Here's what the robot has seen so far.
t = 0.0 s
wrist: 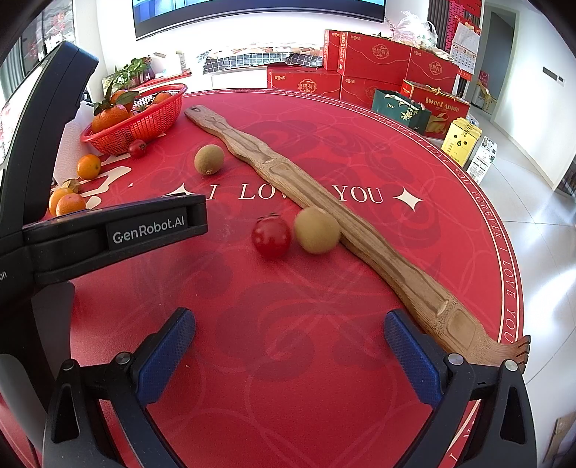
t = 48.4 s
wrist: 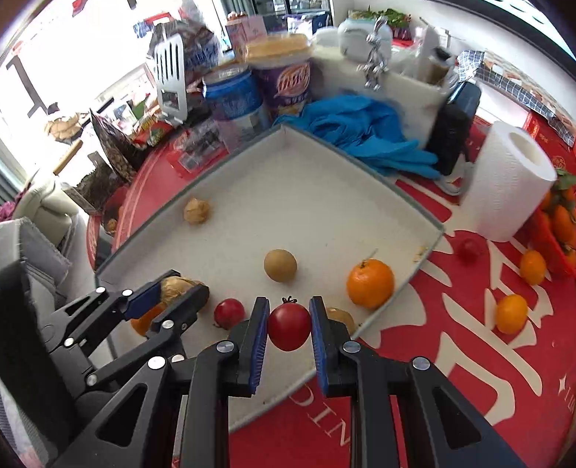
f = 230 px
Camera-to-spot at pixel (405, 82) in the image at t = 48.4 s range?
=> It's roughly 167 millimeters from the lens.
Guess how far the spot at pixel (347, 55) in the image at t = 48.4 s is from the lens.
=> The camera is 190 millimeters from the spot at pixel (347, 55) in the image at t = 48.4 s.
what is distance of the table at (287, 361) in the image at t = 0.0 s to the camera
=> Around 99 millimeters.
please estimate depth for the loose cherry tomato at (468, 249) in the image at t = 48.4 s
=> 156 millimeters.
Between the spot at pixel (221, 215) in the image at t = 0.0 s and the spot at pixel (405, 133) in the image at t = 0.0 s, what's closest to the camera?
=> Going with the spot at pixel (221, 215) in the image at t = 0.0 s.
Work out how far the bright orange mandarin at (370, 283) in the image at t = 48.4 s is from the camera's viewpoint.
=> Close to 142 millimeters.
